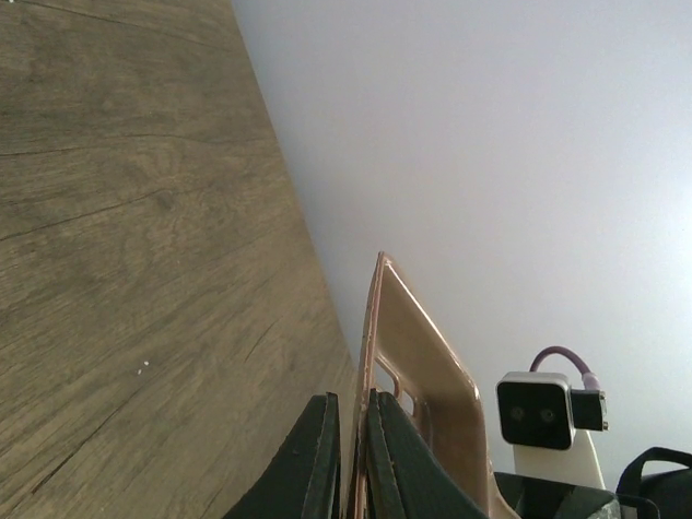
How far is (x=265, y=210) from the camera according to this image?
47.5 cm

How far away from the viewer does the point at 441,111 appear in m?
0.540

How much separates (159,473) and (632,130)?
588mm

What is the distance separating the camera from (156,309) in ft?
0.967

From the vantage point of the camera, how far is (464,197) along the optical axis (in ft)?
1.873

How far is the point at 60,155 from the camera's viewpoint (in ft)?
0.818

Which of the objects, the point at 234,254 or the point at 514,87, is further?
the point at 514,87

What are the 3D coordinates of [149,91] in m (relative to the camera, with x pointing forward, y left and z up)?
(0.334, 0.154, 0.132)

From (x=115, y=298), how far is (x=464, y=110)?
44.9 centimetres

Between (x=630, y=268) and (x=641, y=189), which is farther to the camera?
(x=630, y=268)

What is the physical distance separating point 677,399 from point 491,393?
10.12 inches

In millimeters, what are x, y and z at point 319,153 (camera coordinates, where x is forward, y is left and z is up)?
(591, 36, 146)

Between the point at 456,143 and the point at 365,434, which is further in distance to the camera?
the point at 456,143

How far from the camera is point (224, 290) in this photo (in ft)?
1.224

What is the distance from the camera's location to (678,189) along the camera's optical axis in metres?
0.509

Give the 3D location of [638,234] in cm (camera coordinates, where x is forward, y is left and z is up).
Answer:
(53.7, -37.3, 3.2)

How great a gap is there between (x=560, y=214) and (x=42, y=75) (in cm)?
54.9

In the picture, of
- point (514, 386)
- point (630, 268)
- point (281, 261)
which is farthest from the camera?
point (630, 268)

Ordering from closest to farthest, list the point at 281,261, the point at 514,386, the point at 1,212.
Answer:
1. the point at 1,212
2. the point at 514,386
3. the point at 281,261

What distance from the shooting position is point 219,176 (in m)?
0.403

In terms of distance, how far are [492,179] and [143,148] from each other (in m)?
0.417

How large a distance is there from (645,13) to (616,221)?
0.233 metres

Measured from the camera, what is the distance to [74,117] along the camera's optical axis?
0.866 ft
